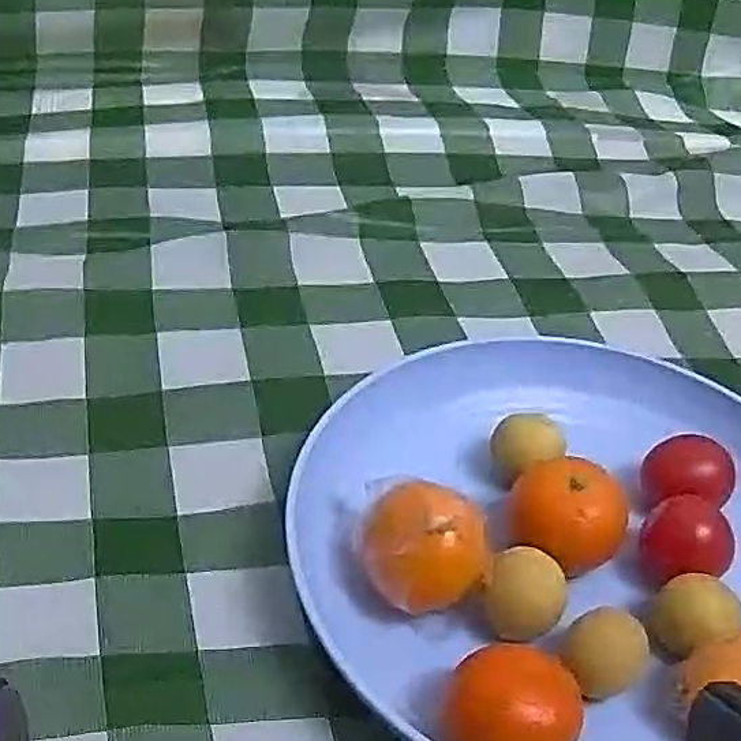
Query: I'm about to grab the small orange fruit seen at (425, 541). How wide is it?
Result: about 38 millimeters
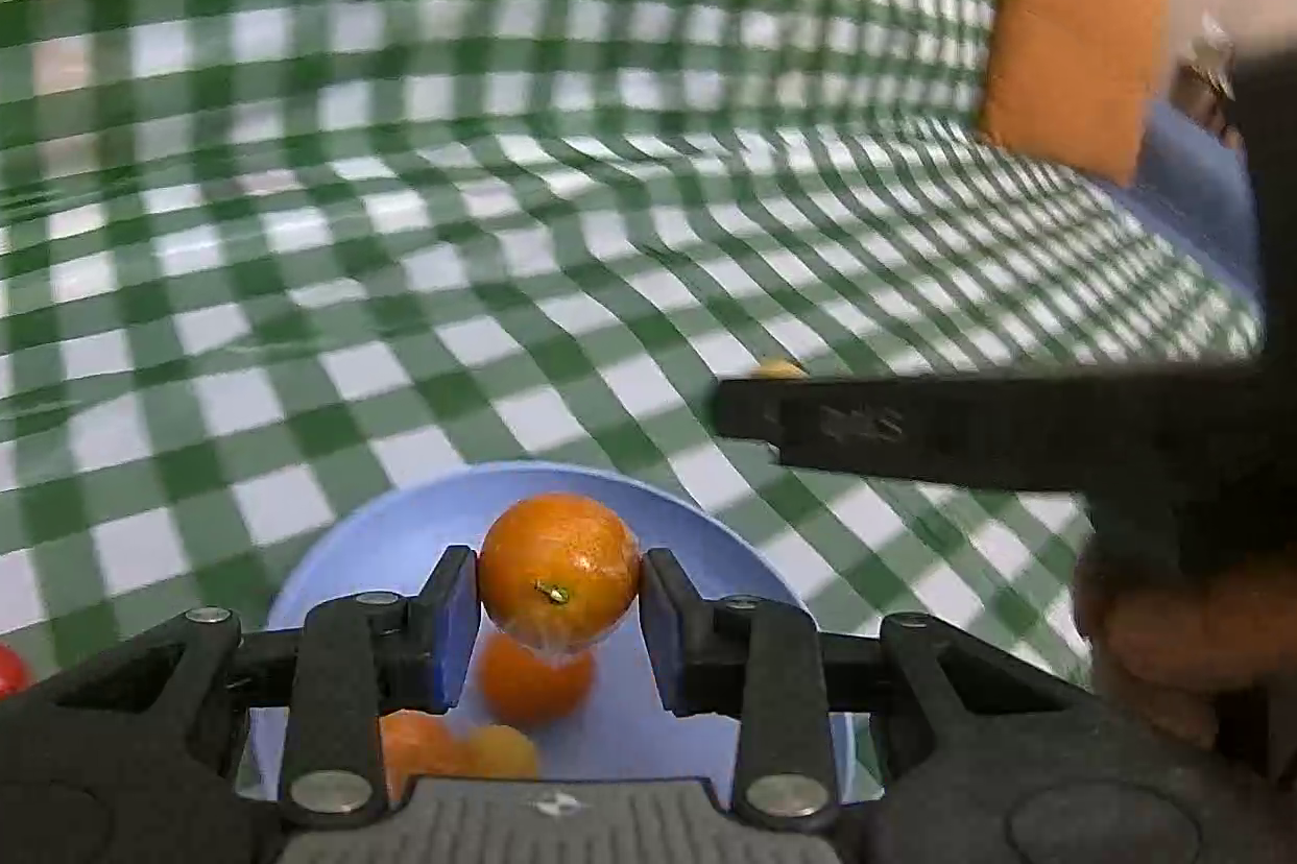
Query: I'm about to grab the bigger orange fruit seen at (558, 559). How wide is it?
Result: about 29 millimeters
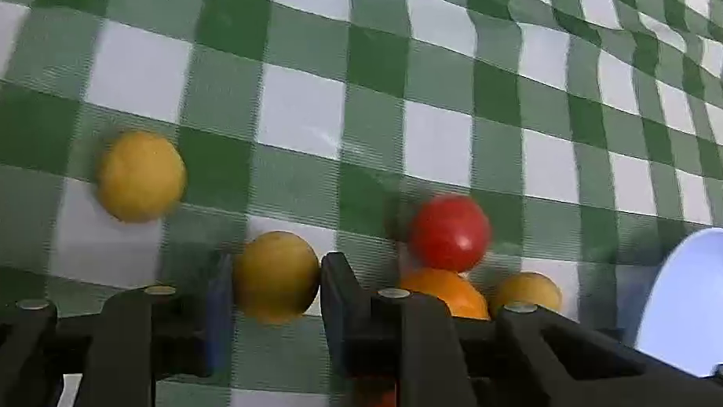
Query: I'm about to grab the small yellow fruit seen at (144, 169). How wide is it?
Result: about 26 millimeters
